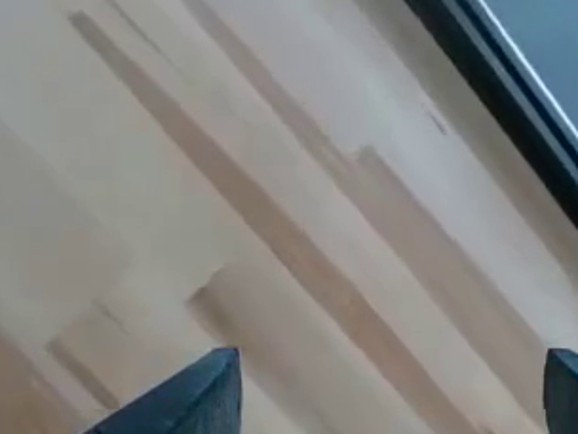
**Any idea how far point x=194, y=256 is from point x=115, y=275? I need it in centimetres.**
3.2

**Any idea how far point x=392, y=44 is from point x=12, y=242? I need it in centimetres.**
19.4

**Any idea how far point x=386, y=374 is from point x=19, y=400? I need it in centimetres.**
14.9

**i need the depth for point x=194, y=256
I need it in centimetres.**
25.4

